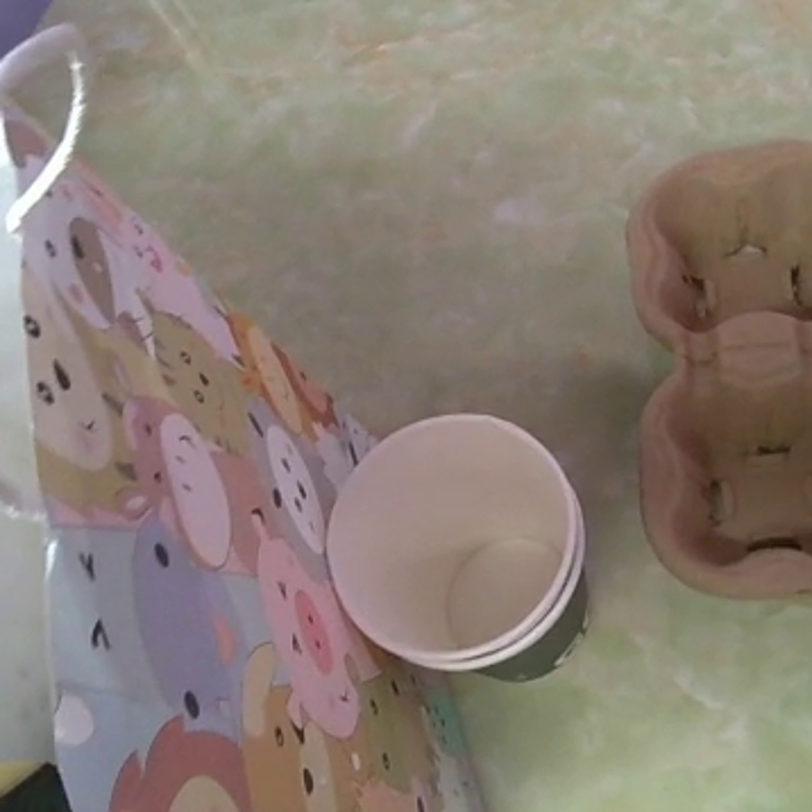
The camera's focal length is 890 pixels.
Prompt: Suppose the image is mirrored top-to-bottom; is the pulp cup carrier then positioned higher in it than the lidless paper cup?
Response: no

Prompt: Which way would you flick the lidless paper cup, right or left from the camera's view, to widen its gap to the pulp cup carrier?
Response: left

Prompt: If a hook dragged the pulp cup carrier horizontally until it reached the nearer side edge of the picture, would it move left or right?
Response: right

